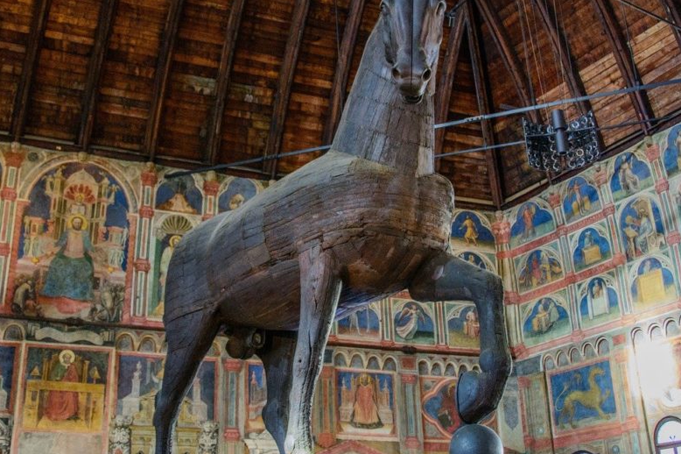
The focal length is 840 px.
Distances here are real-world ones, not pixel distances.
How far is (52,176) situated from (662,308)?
12399 mm

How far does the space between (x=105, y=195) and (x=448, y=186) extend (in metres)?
13.1

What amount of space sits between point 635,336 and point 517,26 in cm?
722

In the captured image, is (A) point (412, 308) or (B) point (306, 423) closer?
(B) point (306, 423)

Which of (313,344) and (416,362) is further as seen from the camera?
(416,362)

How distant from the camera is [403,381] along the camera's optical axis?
59.8ft

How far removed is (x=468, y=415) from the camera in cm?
514

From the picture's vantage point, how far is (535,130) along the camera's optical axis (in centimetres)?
1486

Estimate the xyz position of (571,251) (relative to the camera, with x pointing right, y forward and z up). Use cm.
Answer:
(499, 1823, -52)

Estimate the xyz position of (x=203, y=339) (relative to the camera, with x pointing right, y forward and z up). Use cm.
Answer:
(-112, 684, -92)

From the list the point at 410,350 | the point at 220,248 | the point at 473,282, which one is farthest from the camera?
the point at 410,350

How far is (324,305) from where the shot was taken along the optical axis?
5536 mm

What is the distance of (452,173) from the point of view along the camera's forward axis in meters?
20.1

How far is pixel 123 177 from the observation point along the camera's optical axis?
17.9 meters

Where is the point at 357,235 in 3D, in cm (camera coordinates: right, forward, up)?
(11, 546, -5)

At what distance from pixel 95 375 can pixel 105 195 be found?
12.6 ft

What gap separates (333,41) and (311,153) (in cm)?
258

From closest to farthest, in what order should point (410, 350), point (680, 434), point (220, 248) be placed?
point (220, 248)
point (680, 434)
point (410, 350)

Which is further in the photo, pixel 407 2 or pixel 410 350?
pixel 410 350

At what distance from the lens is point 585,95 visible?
18115 millimetres

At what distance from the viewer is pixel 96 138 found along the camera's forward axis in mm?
17969

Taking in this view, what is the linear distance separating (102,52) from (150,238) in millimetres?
3970

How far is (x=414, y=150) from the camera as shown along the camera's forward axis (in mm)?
5728
